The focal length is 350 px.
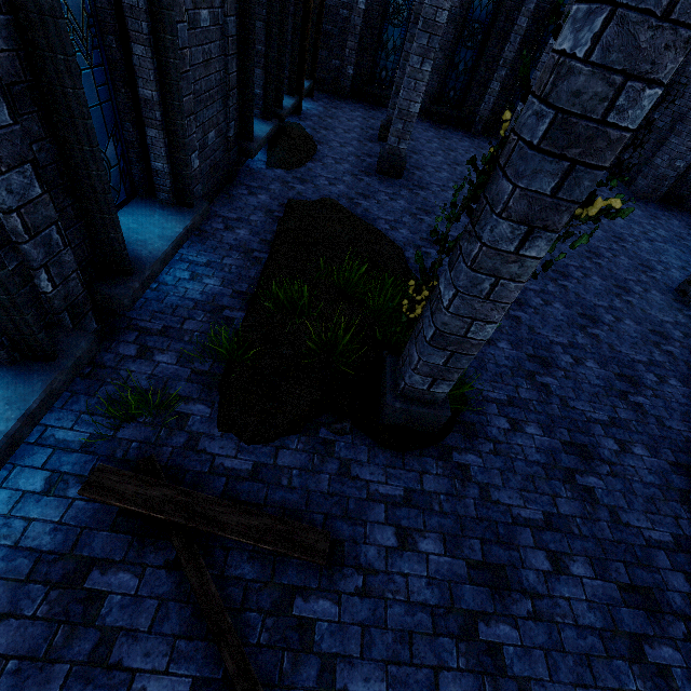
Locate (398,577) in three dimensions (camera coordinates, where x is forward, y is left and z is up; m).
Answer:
(2.91, -0.45, -1.95)

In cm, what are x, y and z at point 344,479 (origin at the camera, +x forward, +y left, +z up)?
(338, 1, -132)

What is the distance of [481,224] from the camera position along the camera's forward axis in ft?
7.84

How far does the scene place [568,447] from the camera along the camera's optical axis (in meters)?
4.26

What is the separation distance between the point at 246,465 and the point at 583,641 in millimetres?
3228

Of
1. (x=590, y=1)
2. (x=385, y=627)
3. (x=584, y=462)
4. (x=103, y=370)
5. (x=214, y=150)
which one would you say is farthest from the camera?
(x=214, y=150)

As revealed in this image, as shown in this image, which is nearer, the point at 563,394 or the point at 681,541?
the point at 681,541

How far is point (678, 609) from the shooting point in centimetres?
321

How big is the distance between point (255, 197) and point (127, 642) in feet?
22.5

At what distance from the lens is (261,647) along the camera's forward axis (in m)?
2.43

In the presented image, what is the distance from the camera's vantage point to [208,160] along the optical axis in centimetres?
593

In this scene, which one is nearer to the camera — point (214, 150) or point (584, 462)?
point (584, 462)

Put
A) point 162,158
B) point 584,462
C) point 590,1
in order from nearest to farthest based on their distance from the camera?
1. point 590,1
2. point 584,462
3. point 162,158

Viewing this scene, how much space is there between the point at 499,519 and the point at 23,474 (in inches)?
168

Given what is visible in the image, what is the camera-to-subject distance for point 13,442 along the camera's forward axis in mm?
2533

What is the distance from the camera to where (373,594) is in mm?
2789

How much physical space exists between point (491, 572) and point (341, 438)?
1801 millimetres

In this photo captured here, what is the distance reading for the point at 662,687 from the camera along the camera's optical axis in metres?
2.77

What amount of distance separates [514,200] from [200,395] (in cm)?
334

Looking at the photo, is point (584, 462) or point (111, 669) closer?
point (111, 669)

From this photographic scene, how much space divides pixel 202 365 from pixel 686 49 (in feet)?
14.0

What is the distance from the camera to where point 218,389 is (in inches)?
149

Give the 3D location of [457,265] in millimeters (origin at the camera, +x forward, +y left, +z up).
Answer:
(2664, -862, 620)
